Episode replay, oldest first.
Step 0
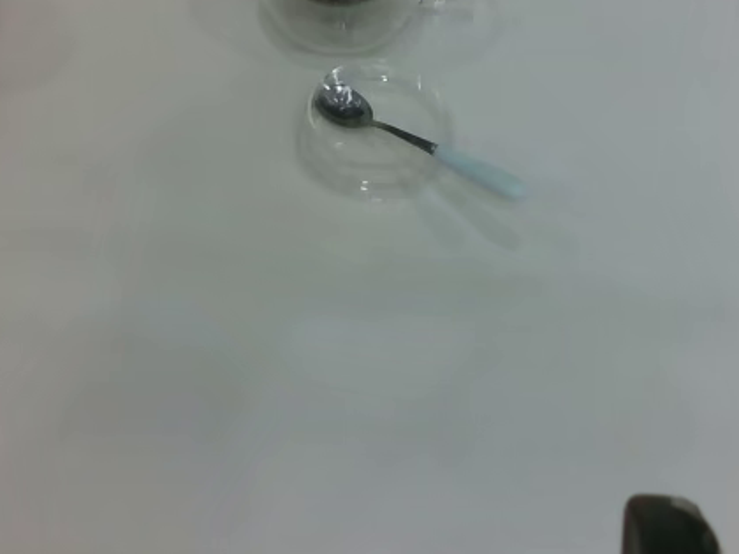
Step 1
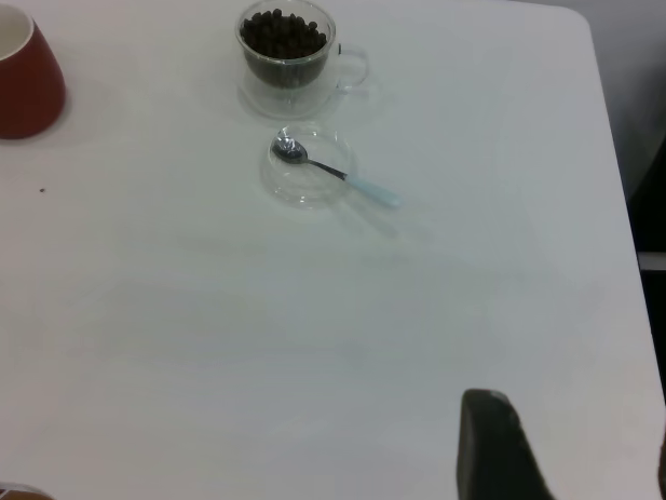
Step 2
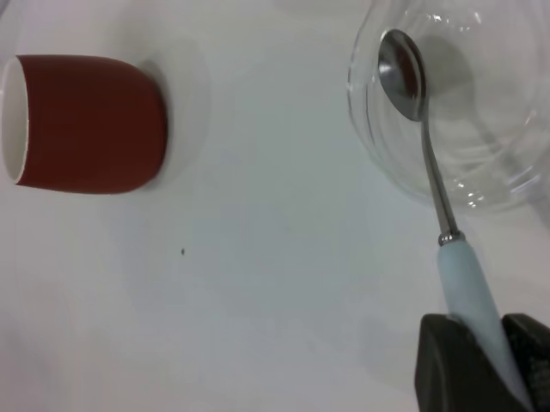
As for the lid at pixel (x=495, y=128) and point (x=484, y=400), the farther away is the lid at pixel (x=495, y=128).
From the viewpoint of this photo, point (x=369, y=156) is 21.7 centimetres away.
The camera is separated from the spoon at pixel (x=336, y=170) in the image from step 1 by 59.1 centimetres.
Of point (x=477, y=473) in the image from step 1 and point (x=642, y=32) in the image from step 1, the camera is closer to point (x=477, y=473) in the image from step 1.
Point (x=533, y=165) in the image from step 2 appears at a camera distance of 16.6 centimetres.
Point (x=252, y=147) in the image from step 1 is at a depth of 59.7 centimetres.
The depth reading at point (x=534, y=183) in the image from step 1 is 60.0 centimetres.
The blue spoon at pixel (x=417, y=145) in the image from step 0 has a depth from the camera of 58.6 centimetres.
